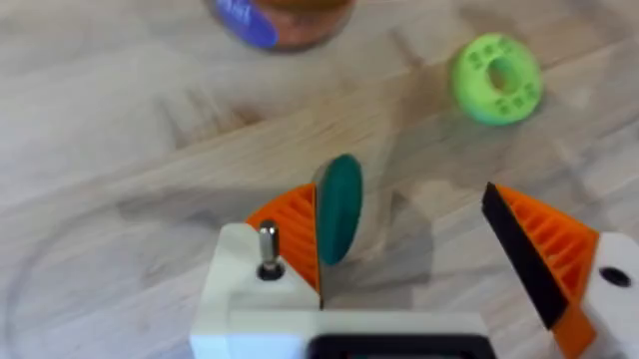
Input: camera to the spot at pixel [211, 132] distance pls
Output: 29.2 centimeters.
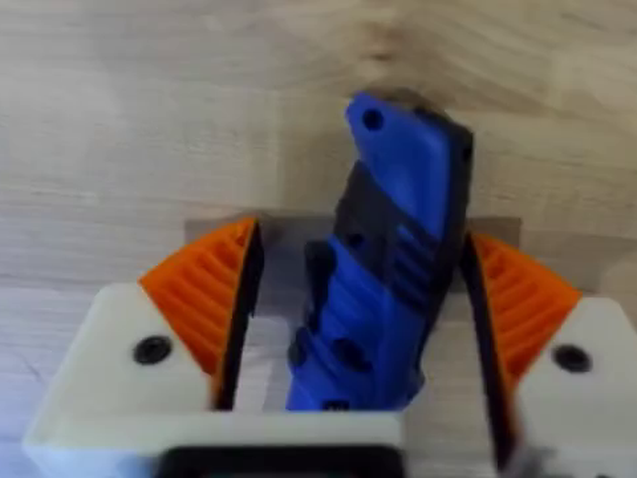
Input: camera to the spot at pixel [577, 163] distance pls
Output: 18.7 centimeters.
